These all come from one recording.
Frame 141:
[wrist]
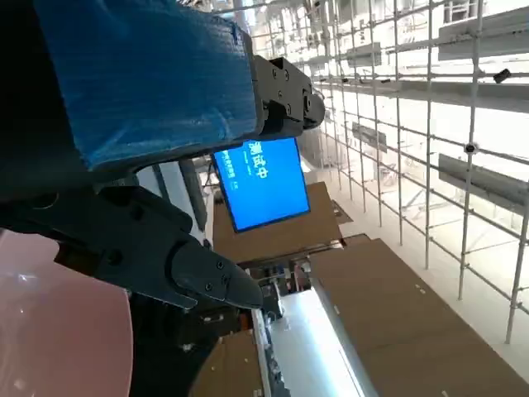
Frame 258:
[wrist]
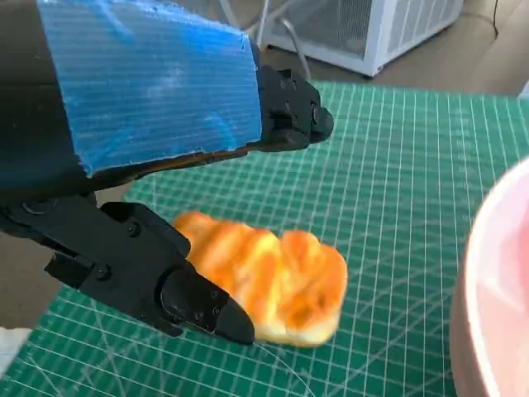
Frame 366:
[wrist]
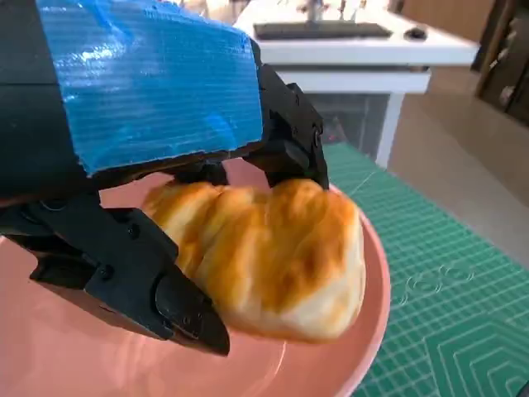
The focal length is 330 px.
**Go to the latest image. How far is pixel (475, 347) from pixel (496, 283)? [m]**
0.074 m

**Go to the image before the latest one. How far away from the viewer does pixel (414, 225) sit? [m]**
0.224 m

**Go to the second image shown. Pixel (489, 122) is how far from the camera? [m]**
0.276 m

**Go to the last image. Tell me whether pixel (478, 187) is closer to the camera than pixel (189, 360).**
no

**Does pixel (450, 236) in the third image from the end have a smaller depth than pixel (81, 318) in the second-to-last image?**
no

